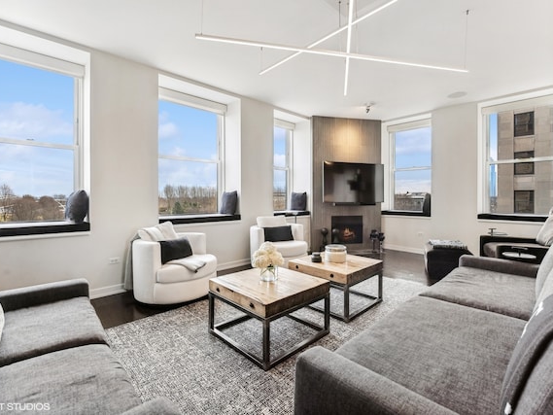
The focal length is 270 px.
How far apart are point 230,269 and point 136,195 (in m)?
1.82

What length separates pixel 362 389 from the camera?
867 mm

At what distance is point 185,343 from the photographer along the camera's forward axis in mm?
2192

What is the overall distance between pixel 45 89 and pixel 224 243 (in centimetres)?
301

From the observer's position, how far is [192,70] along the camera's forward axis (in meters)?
3.78

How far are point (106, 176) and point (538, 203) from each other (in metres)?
6.70

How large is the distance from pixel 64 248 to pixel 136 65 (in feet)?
7.91

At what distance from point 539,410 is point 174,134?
4.68 metres

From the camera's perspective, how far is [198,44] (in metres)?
3.14

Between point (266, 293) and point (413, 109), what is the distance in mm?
5062

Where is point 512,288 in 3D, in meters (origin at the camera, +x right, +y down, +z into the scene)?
(1.77, 0.60, 2.02)

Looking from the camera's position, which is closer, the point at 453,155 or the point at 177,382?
the point at 177,382

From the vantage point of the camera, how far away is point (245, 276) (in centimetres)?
247

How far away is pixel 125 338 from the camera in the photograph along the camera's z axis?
90.0 inches

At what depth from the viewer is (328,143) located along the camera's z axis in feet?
19.0

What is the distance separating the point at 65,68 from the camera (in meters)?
3.33

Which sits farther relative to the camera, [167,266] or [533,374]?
[167,266]

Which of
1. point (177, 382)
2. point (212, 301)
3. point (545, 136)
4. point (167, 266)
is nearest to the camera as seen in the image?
point (177, 382)

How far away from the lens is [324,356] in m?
1.03

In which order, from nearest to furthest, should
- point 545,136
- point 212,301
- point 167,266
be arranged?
point 212,301 → point 167,266 → point 545,136

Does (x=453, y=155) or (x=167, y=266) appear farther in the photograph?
(x=453, y=155)

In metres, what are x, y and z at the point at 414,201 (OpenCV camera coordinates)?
(3.07, -0.13, 6.01)

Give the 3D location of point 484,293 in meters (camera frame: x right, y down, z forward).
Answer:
(1.47, 0.61, 1.91)
